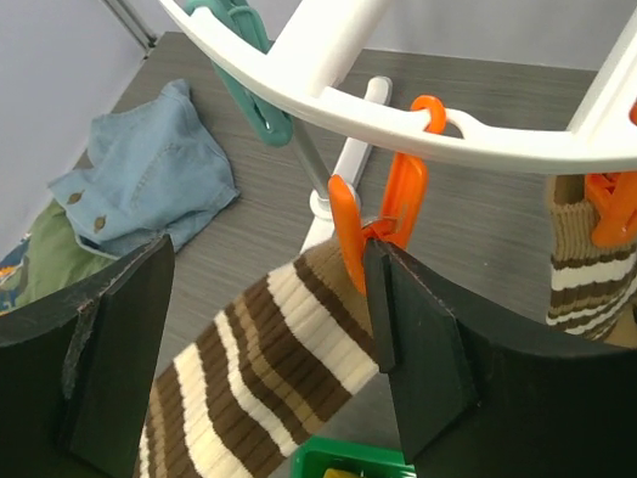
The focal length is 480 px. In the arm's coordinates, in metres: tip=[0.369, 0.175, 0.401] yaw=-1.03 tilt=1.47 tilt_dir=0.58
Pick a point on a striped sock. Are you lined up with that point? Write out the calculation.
Striped sock: pixel (244, 394)
Going straight down, the gripper lands at: (304, 290)
Gap right in the image ~ -0.032 m
Gap up in the image ~ -0.031 m
Image right, in the arm's axes = (cos(yaw), sin(yaw)) = (cos(-1.03), sin(-1.03)) = (0.515, -0.857)
Image up, in the arm's axes = (-sin(yaw), cos(yaw)) = (0.857, 0.515)
Move = gap right * image right + gap up * image up = -0.032 * (0.515, -0.857) + (-0.031) * (0.857, 0.515) = (-0.043, 0.011) m
New position = tip + move = (0.369, 0.175) + (-0.043, 0.011) = (0.326, 0.186) m
Length of the move = sqrt((-0.043)**2 + 0.011**2) = 0.044 m
Lined up (within 0.02 m)? 0.044 >= 0.02, so no
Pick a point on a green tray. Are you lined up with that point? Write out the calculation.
Green tray: pixel (379, 465)
Going straight down, the gripper lands at: (304, 290)
Gap right in the image ~ -0.036 m, ignoring height (the point only appears right of the landing spot because of the viewpoint)
Gap up in the image ~ -0.039 m
Image right, in the arm's axes = (cos(yaw), sin(yaw)) = (cos(-1.03), sin(-1.03)) = (0.515, -0.857)
Image up, in the arm's axes = (-sin(yaw), cos(yaw)) = (0.857, 0.515)
Move = gap right * image right + gap up * image up = -0.036 * (0.515, -0.857) + (-0.039) * (0.857, 0.515) = (-0.052, 0.011) m
New position = tip + move = (0.369, 0.175) + (-0.052, 0.011) = (0.317, 0.186) m
Length of the move = sqrt((-0.052)**2 + 0.011**2) = 0.053 m
Lined up (within 0.02 m)? 0.053 >= 0.02, so no
